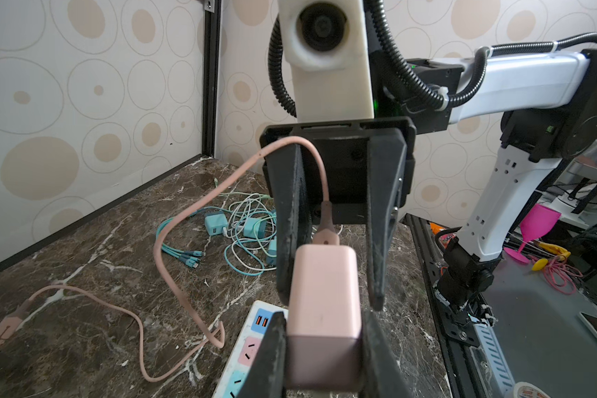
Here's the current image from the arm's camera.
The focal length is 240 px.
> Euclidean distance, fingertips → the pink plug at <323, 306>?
2.0 cm
